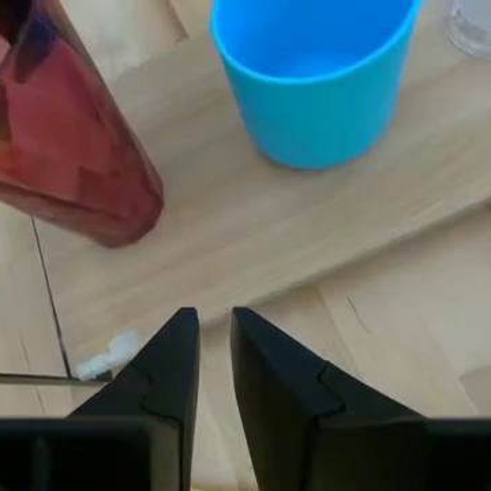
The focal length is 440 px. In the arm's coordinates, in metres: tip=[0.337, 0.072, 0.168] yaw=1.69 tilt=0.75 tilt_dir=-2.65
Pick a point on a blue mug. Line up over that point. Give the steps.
Blue mug: pixel (313, 52)
Where the gripper would land: (286, 365)
Offset right in the picture ~ 0.032 m
Offset up in the picture ~ 0.182 m
Picture right, in the arm's axes = (cos(yaw), sin(yaw)) = (cos(1.69), sin(1.69)) = (-0.119, 0.993)
Picture up, in the arm's axes = (-sin(yaw), cos(yaw)) = (-0.993, -0.119)
Move = offset right * picture right + offset up * picture up = 0.032 * (-0.119, 0.993) + 0.182 * (-0.993, -0.119) = (-0.185, 0.010) m
New position = tip + move = (0.337, 0.072) + (-0.185, 0.010) = (0.152, 0.082) m
Length of the move = sqrt((-0.185)**2 + 0.010**2) = 0.185 m
Lined up before moving (within 0.02 m)? 0.185 >= 0.02, so no
